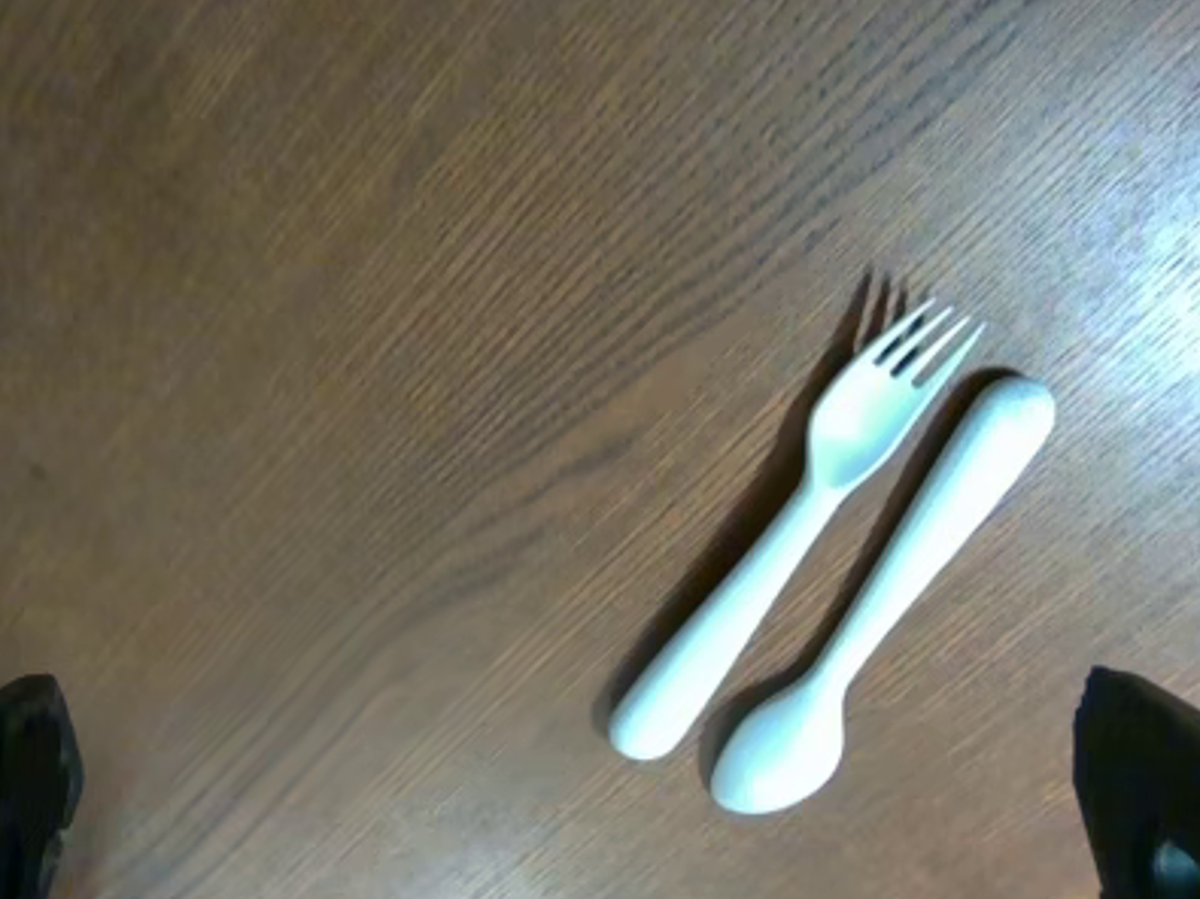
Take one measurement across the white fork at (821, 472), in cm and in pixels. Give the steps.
Real span: about 15.5 cm
Edges: (618, 746), (943, 310)
Span in the image = sqrt((943 - 618)^2 + (746 - 310)^2) = 544 px
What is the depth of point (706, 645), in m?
0.28
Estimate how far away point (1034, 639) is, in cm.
28.7
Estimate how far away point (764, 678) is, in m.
0.29
